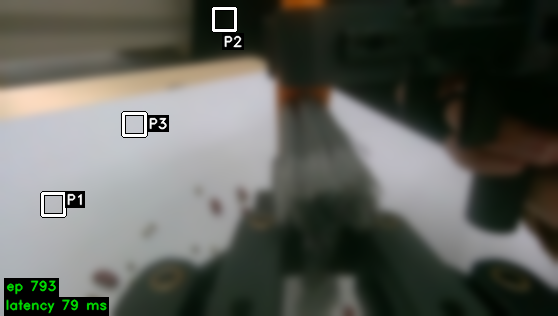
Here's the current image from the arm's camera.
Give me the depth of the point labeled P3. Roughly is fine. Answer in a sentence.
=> That's 324mm.
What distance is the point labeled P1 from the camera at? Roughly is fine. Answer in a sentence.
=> It's roughly 223mm from the lens.
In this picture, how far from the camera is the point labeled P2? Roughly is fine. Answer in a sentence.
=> I'd say 1331mm.
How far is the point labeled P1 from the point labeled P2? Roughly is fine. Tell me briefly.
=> Straight line: 1306mm.
